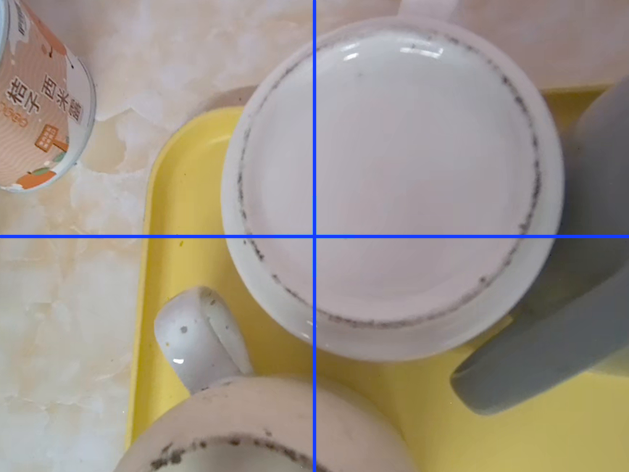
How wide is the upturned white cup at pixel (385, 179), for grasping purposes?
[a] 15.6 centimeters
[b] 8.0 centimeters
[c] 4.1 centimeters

b

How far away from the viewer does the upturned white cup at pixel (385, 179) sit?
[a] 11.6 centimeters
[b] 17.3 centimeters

a

